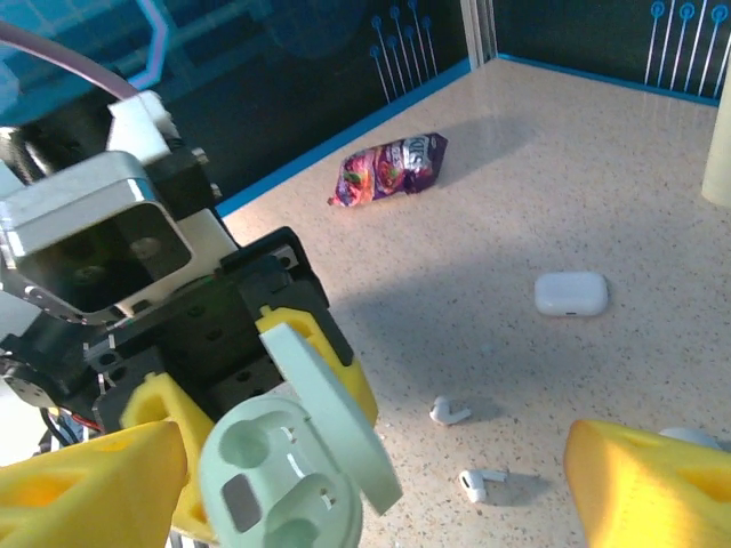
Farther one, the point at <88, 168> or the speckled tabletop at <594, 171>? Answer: The speckled tabletop at <594, 171> is farther.
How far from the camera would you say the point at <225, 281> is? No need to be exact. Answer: Roughly 18 centimeters.
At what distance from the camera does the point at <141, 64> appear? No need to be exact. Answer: Approximately 60 centimeters.
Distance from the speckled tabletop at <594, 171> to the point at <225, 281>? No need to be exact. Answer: The distance is about 48 centimeters.
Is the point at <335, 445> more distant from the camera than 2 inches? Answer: yes
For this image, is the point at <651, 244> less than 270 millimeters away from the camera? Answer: no
